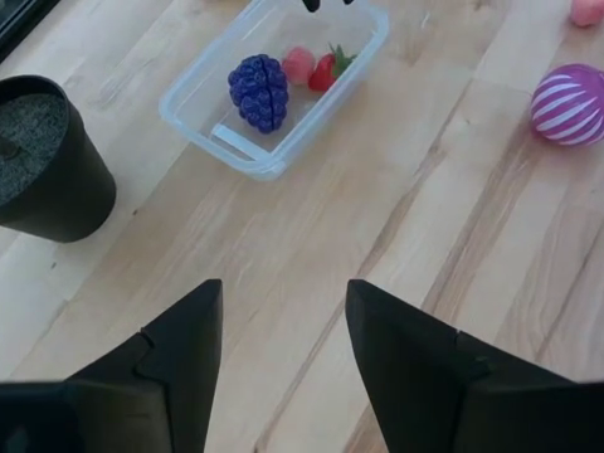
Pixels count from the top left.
1. Can you tell me the distance from the gripper's fingers to the small red toy strawberry located at (331, 64) in cm?
28.0 cm.
2. Work out where to send the fingers, relative to themselves, to reach the purple bumpy fruit. Measure in cm.
0.3 cm to the left, 5.3 cm up and 24.9 cm forward in the hand's frame.
